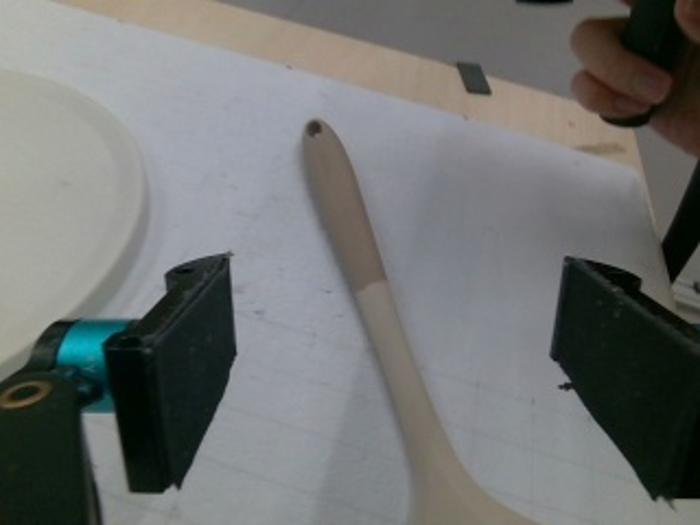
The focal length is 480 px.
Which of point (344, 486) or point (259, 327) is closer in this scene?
point (344, 486)

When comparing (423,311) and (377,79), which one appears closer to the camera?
(423,311)

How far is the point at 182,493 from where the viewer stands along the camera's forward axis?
0.157 metres

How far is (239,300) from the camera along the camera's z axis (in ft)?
0.677

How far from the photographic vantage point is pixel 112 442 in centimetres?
16.3

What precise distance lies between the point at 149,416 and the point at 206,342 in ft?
0.064

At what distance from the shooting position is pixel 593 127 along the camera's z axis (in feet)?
1.135

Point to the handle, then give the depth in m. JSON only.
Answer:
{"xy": [372, 287], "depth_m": 0.212}

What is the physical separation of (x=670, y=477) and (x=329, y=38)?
378mm

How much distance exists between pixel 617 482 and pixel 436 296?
10.2 cm

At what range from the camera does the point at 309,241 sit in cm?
23.3

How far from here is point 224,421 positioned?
174mm

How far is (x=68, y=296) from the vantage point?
0.182 m

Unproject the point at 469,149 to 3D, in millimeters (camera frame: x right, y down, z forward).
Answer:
(75, -71, 300)

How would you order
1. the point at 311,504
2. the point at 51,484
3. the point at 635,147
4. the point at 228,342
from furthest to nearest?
the point at 635,147 → the point at 311,504 → the point at 228,342 → the point at 51,484

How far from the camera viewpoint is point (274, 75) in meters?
0.318

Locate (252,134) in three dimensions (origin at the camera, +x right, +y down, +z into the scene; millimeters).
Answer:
(-57, -75, 277)

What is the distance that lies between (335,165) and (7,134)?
0.162 meters
